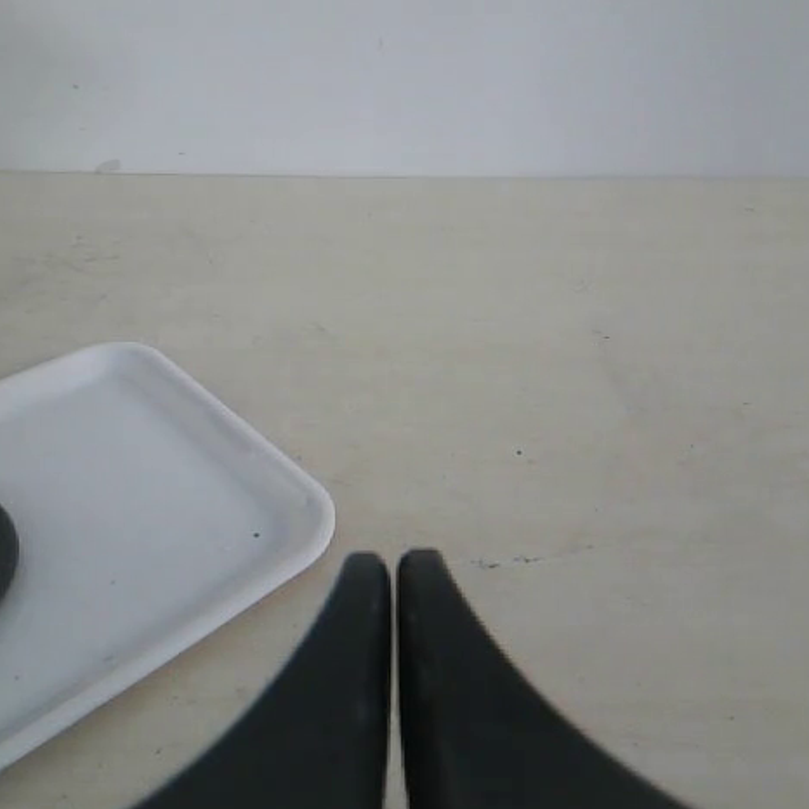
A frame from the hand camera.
How far is the white tray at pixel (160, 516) displaced sideways from the gripper fingers (millimetres)? No need to be exact. Tell me briefly.
Estimate: 100mm left.
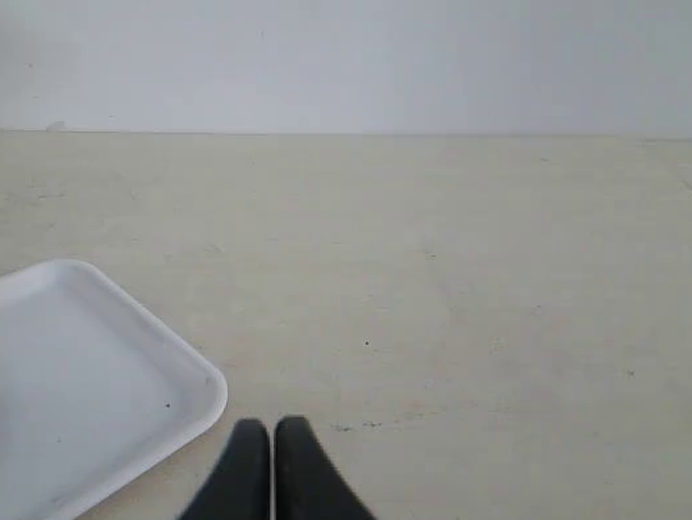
How far is the white tray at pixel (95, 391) displaced sideways from the gripper fingers (millimetres)? No need to be exact. Tell me briefly.
Estimate: 100mm left.
